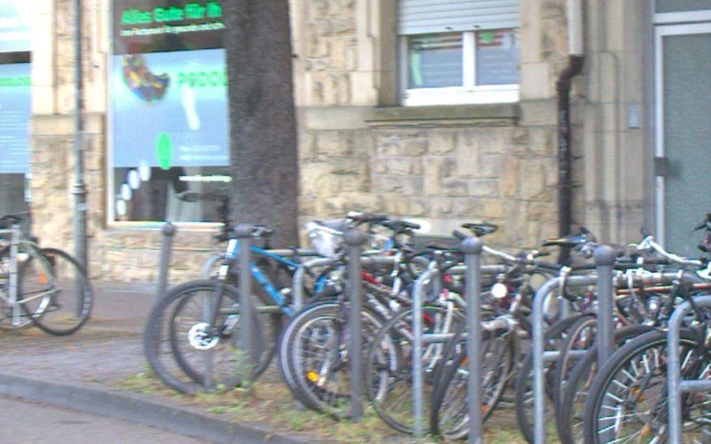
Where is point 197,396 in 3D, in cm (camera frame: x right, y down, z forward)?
(-94, 104, 1594)

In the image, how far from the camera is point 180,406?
1584cm

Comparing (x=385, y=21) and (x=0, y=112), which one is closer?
(x=385, y=21)

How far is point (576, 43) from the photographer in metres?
21.4

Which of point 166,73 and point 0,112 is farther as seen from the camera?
point 0,112

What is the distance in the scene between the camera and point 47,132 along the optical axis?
2781 centimetres

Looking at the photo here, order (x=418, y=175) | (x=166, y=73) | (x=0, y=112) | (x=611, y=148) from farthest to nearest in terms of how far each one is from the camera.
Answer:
(x=0, y=112) > (x=166, y=73) > (x=418, y=175) > (x=611, y=148)

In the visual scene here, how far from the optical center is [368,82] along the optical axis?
23.9m

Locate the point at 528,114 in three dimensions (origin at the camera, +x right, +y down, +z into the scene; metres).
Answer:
(1.40, -0.87, 21.73)

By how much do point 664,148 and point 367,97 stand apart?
12.3ft

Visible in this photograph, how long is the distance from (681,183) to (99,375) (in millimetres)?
5354

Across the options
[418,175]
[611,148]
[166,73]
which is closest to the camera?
[611,148]

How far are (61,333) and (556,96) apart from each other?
4430mm

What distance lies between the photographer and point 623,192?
69.0ft

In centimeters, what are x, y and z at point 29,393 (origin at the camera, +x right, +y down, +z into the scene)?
(-217, 114, 1765)

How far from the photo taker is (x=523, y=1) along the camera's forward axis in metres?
22.3

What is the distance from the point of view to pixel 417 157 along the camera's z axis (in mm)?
23149

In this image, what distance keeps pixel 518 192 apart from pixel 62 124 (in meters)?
6.92

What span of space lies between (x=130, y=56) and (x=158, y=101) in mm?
621

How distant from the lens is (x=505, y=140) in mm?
22052

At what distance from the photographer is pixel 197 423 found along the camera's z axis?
15.3m

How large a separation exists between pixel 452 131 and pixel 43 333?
4100 mm
